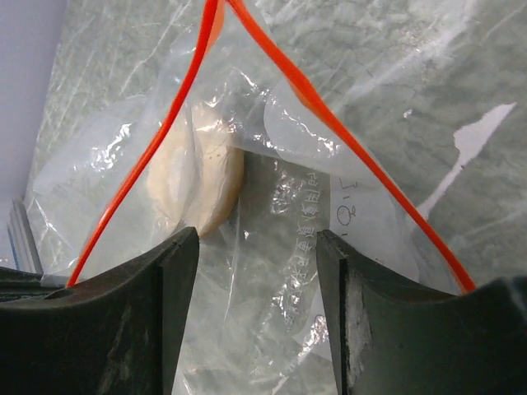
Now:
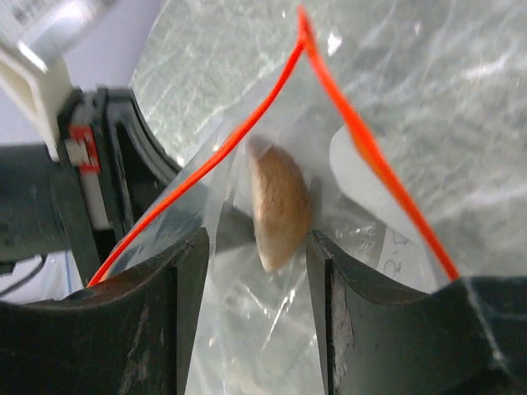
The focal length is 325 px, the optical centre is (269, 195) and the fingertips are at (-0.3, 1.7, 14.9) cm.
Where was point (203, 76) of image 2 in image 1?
[122, 35]
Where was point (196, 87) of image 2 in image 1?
[116, 48]
